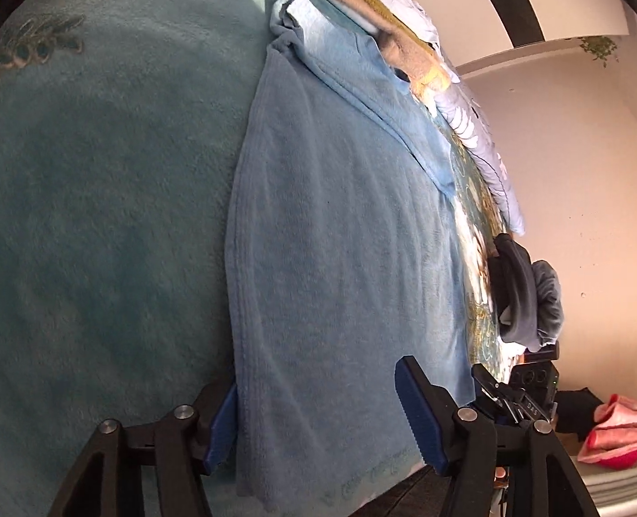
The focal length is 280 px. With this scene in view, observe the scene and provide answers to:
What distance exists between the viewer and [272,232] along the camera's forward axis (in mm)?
139

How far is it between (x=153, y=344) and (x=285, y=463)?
0.277ft

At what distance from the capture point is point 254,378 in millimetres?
106

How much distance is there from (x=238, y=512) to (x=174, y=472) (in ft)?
0.25

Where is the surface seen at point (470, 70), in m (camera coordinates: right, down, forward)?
(1.904, -2.482, 2.536)

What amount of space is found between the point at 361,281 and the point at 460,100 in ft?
2.05

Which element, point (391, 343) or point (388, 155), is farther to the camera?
point (388, 155)

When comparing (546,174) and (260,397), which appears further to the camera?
(546,174)

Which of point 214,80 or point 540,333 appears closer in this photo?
point 214,80

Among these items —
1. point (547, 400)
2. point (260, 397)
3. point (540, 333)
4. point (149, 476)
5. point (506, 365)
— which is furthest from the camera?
point (506, 365)

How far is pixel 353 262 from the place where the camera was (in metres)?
0.18

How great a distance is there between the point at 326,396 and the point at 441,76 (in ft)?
1.64

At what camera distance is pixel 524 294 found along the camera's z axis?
1.412 ft

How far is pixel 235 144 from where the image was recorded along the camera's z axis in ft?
0.44

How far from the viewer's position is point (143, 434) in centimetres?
5.9

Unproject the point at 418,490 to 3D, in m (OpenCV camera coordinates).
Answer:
(0.117, 0.265, 0.219)

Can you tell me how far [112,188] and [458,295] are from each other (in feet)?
1.17

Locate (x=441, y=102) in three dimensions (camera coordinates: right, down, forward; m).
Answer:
(0.267, -0.353, 0.498)

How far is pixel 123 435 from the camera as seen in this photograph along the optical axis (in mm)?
55

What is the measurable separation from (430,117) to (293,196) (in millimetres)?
447

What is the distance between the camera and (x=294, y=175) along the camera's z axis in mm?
158

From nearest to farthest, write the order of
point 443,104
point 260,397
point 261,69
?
point 260,397 < point 261,69 < point 443,104

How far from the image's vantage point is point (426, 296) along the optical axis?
246 mm
